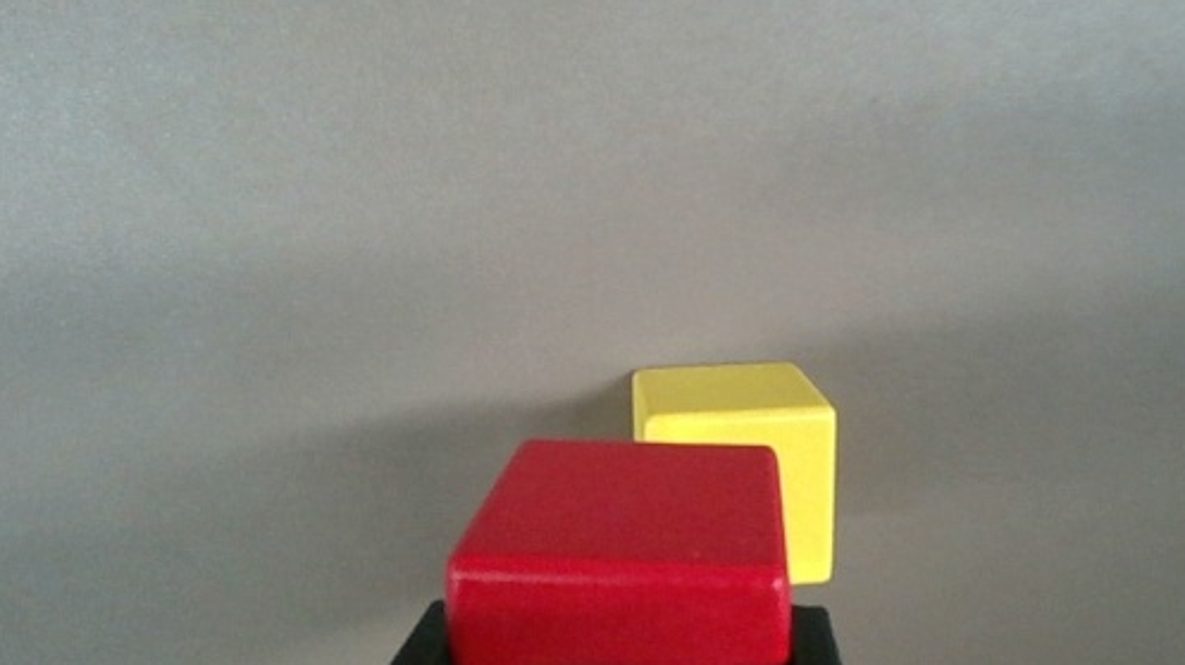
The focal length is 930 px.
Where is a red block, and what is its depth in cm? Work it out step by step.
Position in the image: (616, 604)
Edge pixels: (452, 638), (788, 649)
Apparent span = sqrt((788 - 452)^2 + (649 - 638)^2) = 336 px
Physical span: about 5.0 cm
Depth = focal length * physical span / apparent span = 930 * 5.0 / 336 = 13.8 cm
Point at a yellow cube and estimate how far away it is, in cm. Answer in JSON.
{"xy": [764, 404], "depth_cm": 25.0}
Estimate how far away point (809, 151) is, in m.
0.274
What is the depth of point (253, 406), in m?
0.275
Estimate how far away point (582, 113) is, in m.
0.266
